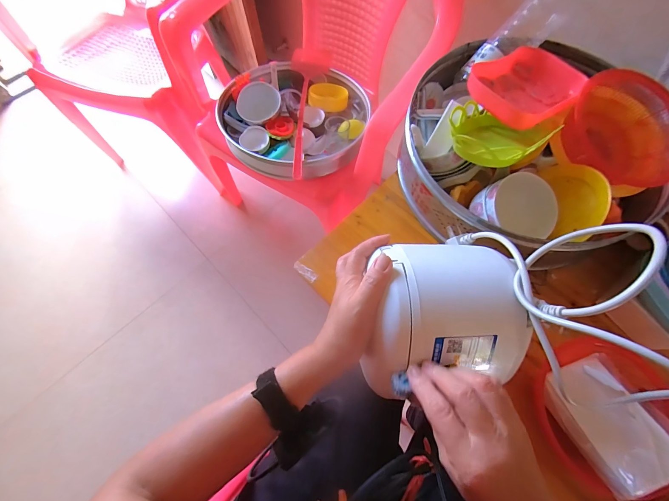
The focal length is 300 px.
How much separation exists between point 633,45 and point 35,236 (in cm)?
182.0

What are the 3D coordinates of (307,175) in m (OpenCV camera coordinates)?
(-0.062, -0.169, 0.680)

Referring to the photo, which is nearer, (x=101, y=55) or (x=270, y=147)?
(x=270, y=147)

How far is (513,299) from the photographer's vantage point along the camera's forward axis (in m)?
0.307

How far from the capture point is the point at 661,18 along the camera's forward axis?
0.485 meters

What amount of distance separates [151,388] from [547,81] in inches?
48.10

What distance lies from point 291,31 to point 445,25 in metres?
0.858

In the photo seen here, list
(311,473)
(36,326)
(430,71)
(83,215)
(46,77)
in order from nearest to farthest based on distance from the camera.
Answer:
1. (311,473)
2. (430,71)
3. (46,77)
4. (36,326)
5. (83,215)

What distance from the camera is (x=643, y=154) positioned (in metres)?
0.469

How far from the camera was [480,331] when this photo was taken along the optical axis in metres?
0.303

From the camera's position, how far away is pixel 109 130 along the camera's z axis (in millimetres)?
1131

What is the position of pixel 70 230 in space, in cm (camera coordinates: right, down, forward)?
(-101.1, -7.7, 116.0)

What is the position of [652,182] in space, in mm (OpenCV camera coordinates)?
(481, -103, 458)

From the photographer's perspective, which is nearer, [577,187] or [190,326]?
[577,187]

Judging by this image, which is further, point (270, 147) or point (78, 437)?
point (78, 437)

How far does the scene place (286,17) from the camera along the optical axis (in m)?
1.174

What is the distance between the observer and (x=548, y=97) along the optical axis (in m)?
0.460

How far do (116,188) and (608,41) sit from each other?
57.75 inches

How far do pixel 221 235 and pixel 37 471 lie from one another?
914 mm

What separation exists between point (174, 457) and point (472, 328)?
11.92 inches

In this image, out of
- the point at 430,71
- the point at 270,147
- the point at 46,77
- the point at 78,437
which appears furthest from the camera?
the point at 78,437

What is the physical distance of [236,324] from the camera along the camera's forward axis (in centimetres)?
101.0

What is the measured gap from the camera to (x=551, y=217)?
423 millimetres
